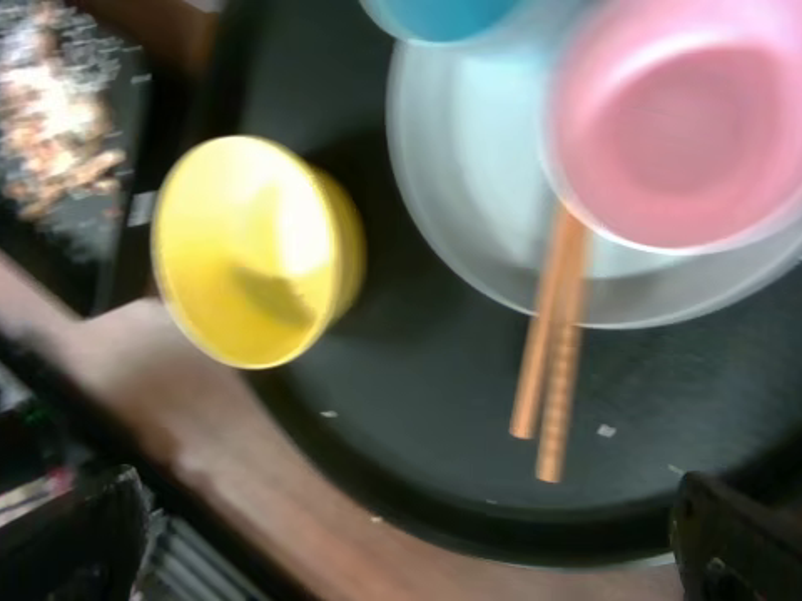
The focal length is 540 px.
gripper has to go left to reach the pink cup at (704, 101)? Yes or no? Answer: no
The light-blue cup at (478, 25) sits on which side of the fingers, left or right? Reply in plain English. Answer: To center on the light-blue cup at (478, 25), the arm must translate right.
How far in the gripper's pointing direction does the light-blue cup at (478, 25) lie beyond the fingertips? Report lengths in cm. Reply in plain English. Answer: Along the gripper's pointing direction, the light-blue cup at (478, 25) lies ahead of the fingertips by 11.6 centimetres.
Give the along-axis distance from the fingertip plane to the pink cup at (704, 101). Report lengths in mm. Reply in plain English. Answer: Along the tool axis, the pink cup at (704, 101) sits beyond the tool tip by 158 millimetres.
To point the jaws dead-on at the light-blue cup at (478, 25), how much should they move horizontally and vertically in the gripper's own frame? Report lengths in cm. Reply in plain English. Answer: The in-plane displacement from the gripper axis to the light-blue cup at (478, 25) amounts to 2.3 centimetres right and 7.9 centimetres up.
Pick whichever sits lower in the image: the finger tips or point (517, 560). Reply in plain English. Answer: Point (517, 560) is lower in the image.
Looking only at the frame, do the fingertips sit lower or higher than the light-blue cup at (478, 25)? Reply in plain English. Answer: In the frame, the fingertips appear lower than the light-blue cup at (478, 25).
